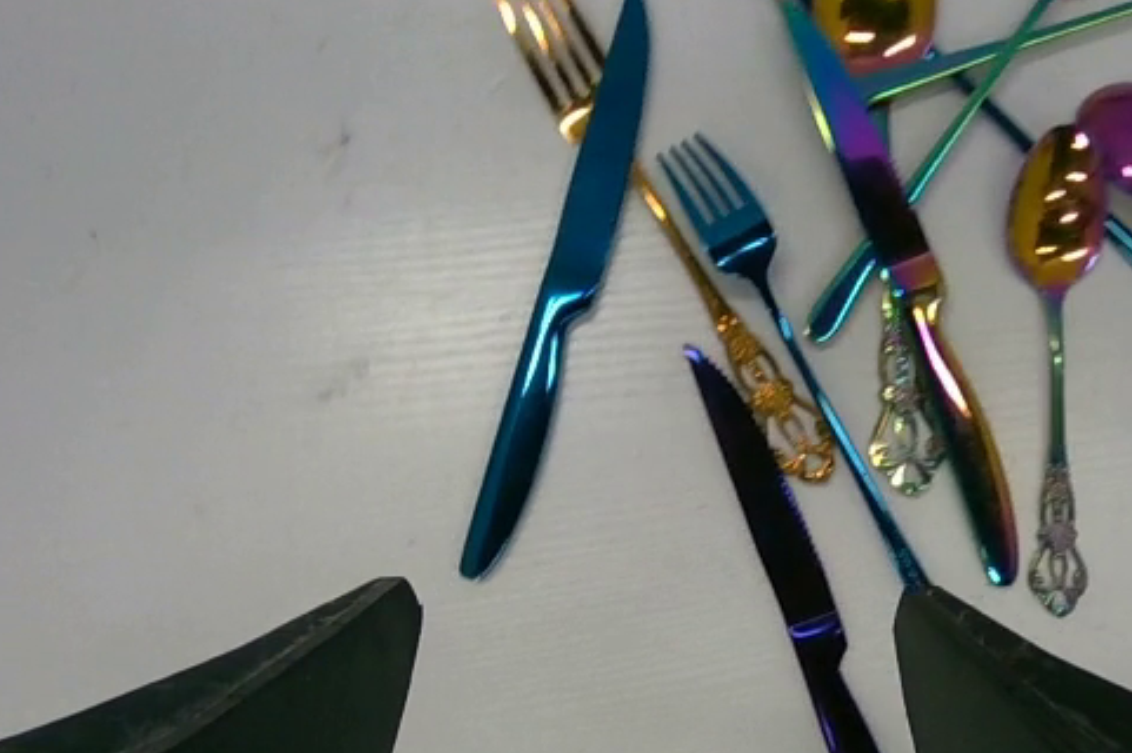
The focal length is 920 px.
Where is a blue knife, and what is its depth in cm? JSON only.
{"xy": [601, 170], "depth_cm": 31.9}
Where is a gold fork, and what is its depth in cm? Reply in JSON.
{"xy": [540, 5], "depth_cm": 32.3}
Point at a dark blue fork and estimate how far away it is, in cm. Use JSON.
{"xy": [723, 210], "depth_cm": 30.9}
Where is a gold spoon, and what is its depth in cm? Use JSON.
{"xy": [1057, 210], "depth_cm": 30.4}
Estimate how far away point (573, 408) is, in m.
0.32
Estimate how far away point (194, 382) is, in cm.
32.2
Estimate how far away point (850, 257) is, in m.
0.32
